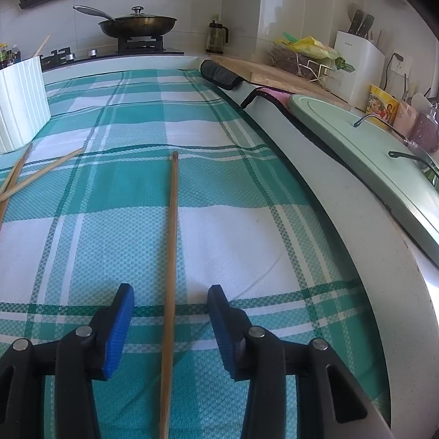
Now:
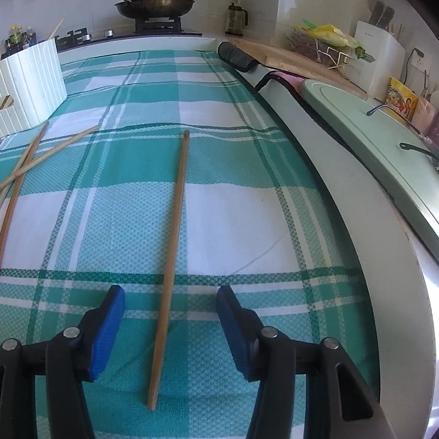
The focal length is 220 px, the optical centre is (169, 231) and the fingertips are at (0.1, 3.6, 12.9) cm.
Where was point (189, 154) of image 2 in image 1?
[179, 176]
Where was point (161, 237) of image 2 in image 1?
[157, 266]
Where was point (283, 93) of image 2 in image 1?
[271, 110]
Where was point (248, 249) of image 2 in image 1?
[248, 272]
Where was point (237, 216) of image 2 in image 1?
[233, 238]
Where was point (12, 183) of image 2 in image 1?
out of view
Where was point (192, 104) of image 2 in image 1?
[178, 124]
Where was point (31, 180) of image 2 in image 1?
[15, 205]
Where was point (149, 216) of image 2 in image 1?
[143, 244]
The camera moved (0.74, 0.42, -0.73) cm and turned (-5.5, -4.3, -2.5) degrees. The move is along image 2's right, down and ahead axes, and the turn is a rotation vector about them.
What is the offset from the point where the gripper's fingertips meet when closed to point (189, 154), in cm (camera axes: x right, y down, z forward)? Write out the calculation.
Match in image 1: (179, 176)
Lens distortion: small
Corrected for the turn = (179, 176) rotated by (5.5, 4.3, 2.5) degrees = (199, 153)
Shift in x = 199 - 189 = 10 px
Pixels from centre = 199 - 169 = 30 px
Depth = (focal length * move right - pixels from centre * move ahead) / shift = (220 * 0.74 - 30 * (-0.73)) / 10 = (162.8 - (-21.9)) / 10 = 184.7 / 10 = 18.5 cm
Right of the camera ~ 1.7 cm
Down from the camera ~ -6.8 cm
Offset = (right, down, depth) - fingertips = (1.7, -6.8, 18.5) - (0.1, 3.6, 12.9) = (1.6, -10.4, 5.6) cm
Between the fingers? no
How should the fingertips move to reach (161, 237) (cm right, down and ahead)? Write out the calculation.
Match in image 1: (157, 266)
Lens distortion: small
Corrected for the turn = (157, 266) rotated by (5.5, 4.3, 2.5) degrees = (173, 244)
Shift in x = 173 - 161 = 12 px
Pixels from centre = 173 - 169 = 4 px
Depth = (focal length * move right - pixels from centre * move ahead) / shift = (220 * 0.74 - 4 * (-0.73)) / 12 = (162.8 - (-2.92)) / 12 = 165.72 / 12 = 13.8 cm
Right of the camera = (x - centre x) * depth / focal length = (161 - 169) * 13.8 / 220 = -0.5 cm
Down from the camera = (y - centre y) * depth / focal length = (237 - 231) * 13.8 / 220 = 0.4 cm
Offset = (right, down, depth) - fingertips = (-0.5, 0.4, 13.8) - (0.1, 3.6, 12.9) = (-0.6, -3.2, 0.9) cm
Between the fingers? no
